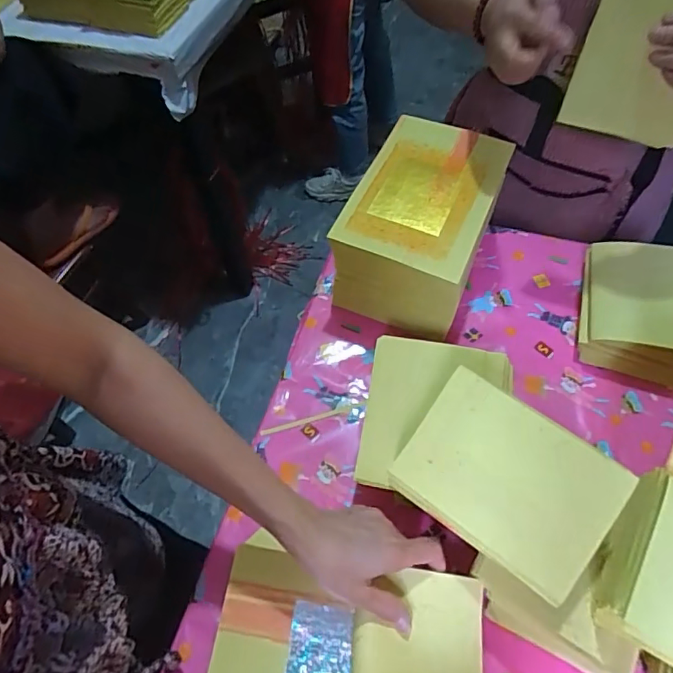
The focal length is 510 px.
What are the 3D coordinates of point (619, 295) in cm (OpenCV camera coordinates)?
(34.7, -5.3, 63.1)

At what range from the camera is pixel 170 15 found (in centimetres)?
96.8

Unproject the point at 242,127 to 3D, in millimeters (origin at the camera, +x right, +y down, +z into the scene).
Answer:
(-335, -745, 1745)

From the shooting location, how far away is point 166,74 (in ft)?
3.103

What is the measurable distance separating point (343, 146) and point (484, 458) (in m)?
1.375

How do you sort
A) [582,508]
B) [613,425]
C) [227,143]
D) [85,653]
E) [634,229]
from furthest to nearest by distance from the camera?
[227,143], [634,229], [613,425], [582,508], [85,653]

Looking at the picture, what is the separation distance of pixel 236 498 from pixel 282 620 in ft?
0.493

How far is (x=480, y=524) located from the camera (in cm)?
45.0

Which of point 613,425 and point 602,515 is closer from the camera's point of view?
point 602,515

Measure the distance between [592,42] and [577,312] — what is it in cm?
32.8

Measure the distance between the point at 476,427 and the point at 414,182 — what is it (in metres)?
0.308

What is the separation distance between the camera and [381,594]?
47.1cm

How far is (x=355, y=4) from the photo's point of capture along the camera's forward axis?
128.3 cm

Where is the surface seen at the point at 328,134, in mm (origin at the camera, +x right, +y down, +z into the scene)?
(-27, -670, 1624)

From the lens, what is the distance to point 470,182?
61.1 cm

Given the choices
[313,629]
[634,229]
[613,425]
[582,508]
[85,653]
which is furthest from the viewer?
[634,229]

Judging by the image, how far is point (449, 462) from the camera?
0.468 metres

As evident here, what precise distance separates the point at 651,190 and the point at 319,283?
52.4 cm

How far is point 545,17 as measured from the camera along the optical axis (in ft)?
1.584

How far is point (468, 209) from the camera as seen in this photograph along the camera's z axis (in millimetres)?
590

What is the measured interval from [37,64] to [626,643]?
1.217 metres

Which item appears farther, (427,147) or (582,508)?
(427,147)

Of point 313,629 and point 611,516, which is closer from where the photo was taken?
point 611,516
